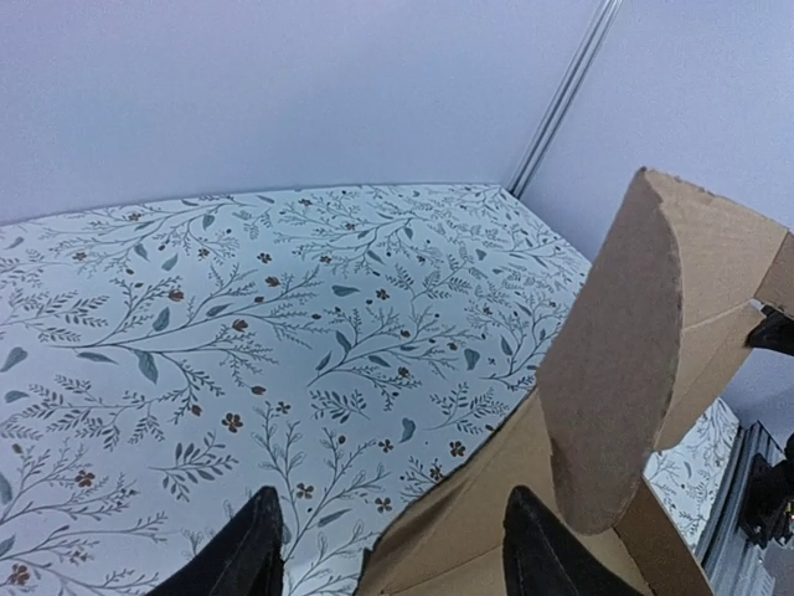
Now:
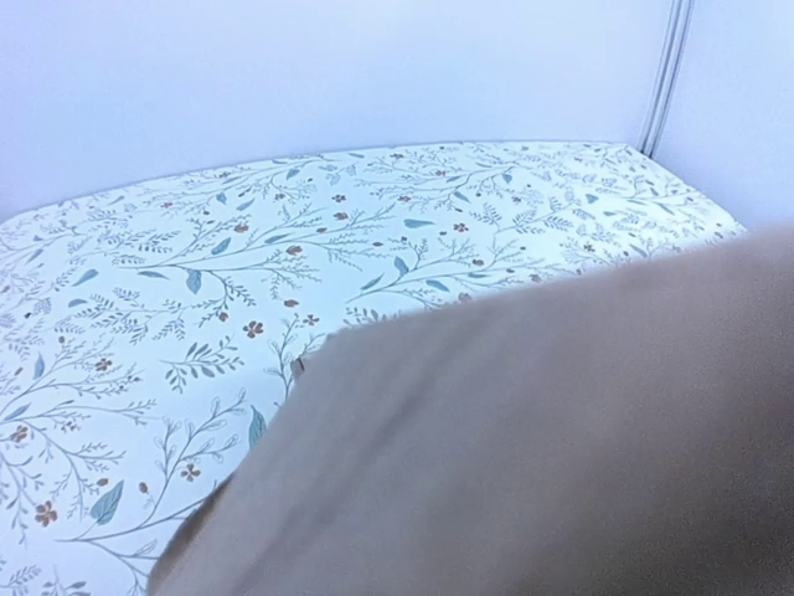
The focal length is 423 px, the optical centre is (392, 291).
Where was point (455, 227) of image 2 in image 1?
[378, 294]
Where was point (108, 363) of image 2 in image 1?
[90, 476]
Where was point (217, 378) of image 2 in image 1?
[218, 480]
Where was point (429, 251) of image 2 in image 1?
[363, 323]
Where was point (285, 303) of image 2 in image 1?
[253, 390]
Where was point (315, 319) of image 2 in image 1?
[287, 406]
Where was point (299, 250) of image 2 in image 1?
[245, 325]
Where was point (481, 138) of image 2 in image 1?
[378, 181]
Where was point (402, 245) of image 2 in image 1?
[338, 317]
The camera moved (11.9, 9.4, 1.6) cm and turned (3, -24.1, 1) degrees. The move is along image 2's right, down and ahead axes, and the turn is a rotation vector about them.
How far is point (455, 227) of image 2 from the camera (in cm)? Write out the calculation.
Same point in image 1: (378, 294)
Lens distortion: small
With the camera's turn undone = (378, 294) rotated by (-3, 24.1, -1) degrees = (565, 316)
Parallax in x = 565 - 455 = 110 px
Pixels from centre = 565 - 392 = 173 px
Depth = (focal length × move right - pixels from centre × move ahead) / parallax = (423 × 11.9 - 173 × 1.6) / 110 = (5033.7 - 276.8) / 110 = 4756.9 / 110 = 43.2 cm
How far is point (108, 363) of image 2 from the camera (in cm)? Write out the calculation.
Same point in image 1: (90, 476)
Lens distortion: too large to triangulate
Depth by eye ≈ 27.7 cm
